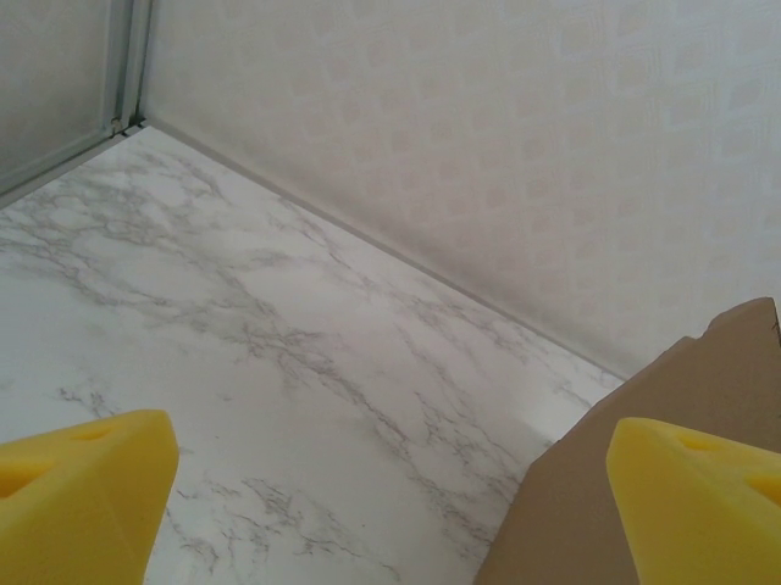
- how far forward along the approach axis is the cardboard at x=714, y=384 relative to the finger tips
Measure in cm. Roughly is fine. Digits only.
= 13
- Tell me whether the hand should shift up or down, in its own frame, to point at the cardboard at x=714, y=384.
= down
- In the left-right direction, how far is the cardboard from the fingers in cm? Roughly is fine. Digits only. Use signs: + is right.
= 17
